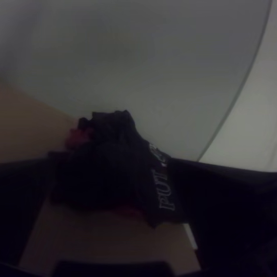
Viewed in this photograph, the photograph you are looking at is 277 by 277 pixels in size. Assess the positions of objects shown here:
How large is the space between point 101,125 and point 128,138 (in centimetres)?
6.3

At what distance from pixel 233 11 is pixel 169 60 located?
43.7 cm

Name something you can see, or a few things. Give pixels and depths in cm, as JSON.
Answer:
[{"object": "dark cloth", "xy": [109, 175], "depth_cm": 26.1}]

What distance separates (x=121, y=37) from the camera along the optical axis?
1.808ft

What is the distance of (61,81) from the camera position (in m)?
0.579

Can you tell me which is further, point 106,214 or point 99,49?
point 99,49

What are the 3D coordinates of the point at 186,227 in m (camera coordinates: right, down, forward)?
(0.112, 0.201, 0.349)

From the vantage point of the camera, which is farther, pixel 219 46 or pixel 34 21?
pixel 219 46

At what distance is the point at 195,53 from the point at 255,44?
1.291 ft

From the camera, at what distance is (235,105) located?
29.69 inches

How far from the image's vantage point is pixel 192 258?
0.878 ft

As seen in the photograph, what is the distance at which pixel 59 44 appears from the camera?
518mm

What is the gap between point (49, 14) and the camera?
1.504 feet

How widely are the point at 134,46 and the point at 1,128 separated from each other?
507 mm

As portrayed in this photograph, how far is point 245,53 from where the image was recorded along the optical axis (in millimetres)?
660

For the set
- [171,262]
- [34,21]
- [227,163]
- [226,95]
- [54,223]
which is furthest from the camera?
[227,163]

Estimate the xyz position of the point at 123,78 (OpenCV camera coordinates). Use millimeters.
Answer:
(-55, -220, 616)

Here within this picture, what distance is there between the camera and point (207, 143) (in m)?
0.820
